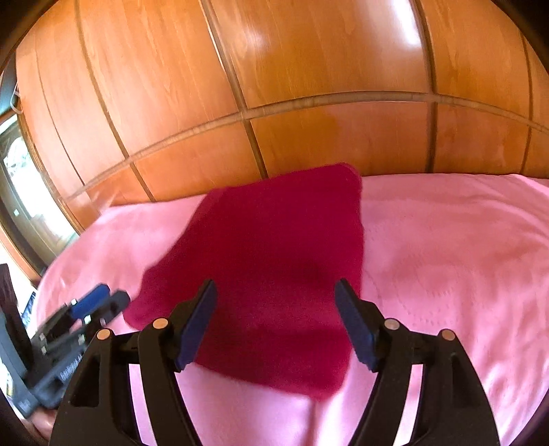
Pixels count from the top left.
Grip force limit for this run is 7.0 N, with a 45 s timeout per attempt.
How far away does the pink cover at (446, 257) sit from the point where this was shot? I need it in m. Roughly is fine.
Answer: Approximately 0.18 metres
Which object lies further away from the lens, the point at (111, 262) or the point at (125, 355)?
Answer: The point at (111, 262)
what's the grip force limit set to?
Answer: 7.0 N
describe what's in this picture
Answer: A dark red piece of fabric lies partly folded on a pink sheet in front of a glossy brown panelled wall, with black gripper parts along the bottom and left edges.
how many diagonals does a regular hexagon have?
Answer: A hexagon has nine diagonals.
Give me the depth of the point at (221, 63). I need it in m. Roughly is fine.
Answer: Approximately 0.31 metres
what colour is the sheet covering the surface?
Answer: The sheet is light pink.
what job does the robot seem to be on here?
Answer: Probably folding or handling a garment
